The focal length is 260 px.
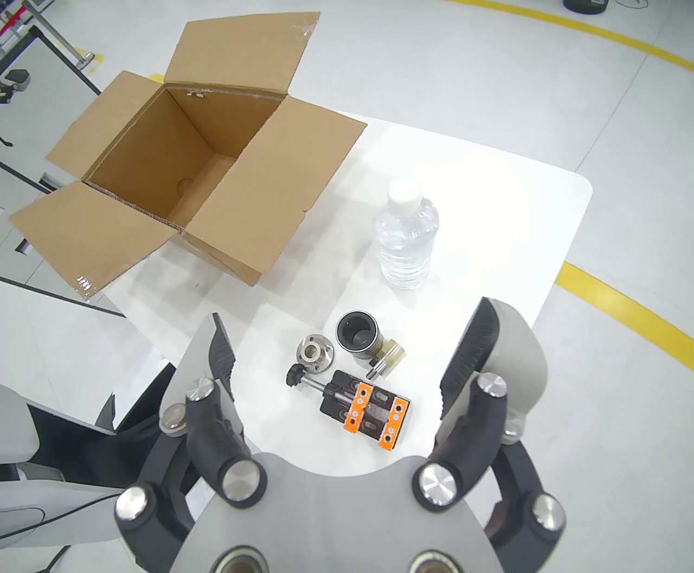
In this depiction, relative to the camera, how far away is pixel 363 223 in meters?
0.439

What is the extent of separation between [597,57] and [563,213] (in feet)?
6.032

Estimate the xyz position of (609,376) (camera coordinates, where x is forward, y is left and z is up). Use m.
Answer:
(0.785, -0.838, -0.273)

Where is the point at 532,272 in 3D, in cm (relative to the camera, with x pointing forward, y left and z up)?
(35.5, -26.0, 2.2)

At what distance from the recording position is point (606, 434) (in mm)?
729

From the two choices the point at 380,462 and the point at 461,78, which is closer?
the point at 380,462

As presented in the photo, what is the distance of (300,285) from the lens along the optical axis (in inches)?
16.78

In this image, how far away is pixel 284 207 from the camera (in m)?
0.298

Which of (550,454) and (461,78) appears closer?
(550,454)

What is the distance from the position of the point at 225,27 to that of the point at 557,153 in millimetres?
1390

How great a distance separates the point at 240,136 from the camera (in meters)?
0.483

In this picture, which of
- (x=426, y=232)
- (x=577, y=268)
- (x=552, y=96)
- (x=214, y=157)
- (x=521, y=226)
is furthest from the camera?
(x=552, y=96)

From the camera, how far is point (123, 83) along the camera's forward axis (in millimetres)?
465

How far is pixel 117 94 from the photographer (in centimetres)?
45.7

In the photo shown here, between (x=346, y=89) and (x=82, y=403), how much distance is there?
220.1cm

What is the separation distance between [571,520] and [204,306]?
1075mm

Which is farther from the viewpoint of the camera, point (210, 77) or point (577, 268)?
point (577, 268)

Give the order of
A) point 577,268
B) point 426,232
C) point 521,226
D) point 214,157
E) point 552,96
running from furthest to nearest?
point 552,96
point 577,268
point 214,157
point 521,226
point 426,232

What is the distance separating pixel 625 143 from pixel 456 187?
4.483 ft

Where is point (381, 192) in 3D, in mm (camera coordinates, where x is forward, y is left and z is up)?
(452, -66, 163)

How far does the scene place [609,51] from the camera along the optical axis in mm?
1265

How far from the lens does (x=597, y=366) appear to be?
797 mm

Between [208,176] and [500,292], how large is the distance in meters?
0.615
